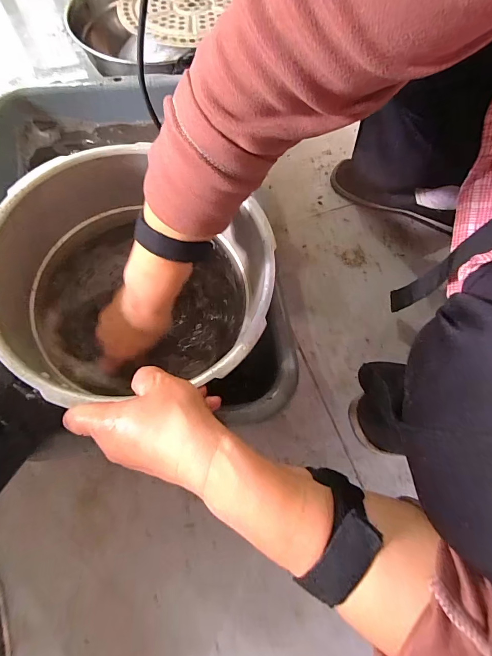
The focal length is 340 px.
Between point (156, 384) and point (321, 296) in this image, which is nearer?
point (156, 384)

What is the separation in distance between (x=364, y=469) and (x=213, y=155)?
414 millimetres

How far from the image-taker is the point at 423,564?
202 mm

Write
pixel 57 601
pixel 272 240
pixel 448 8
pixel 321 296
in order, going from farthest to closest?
1. pixel 321 296
2. pixel 57 601
3. pixel 272 240
4. pixel 448 8

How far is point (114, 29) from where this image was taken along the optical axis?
23.21 inches

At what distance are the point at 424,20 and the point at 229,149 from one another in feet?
0.37

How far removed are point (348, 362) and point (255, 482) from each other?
1.025 feet

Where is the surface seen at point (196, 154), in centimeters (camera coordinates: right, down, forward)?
(-3.2, -11.3, 20.5)

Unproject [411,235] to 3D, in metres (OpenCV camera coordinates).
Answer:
(0.275, -0.159, 0.567)

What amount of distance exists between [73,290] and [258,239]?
0.833ft

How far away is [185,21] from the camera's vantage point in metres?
0.50

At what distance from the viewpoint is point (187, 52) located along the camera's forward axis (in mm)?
480

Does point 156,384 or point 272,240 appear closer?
point 156,384

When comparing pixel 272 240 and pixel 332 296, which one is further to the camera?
pixel 332 296

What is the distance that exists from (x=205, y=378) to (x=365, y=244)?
0.40 m

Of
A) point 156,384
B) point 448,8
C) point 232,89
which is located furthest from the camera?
point 156,384

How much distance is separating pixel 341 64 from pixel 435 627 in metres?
0.28

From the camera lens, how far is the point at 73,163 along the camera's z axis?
1.087ft

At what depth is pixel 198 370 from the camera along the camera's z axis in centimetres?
43.3

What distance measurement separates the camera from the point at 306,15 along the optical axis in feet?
0.46

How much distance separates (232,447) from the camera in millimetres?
232

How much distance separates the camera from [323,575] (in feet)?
0.70

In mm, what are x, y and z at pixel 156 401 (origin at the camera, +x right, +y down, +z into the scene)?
(-64, 50, 247)
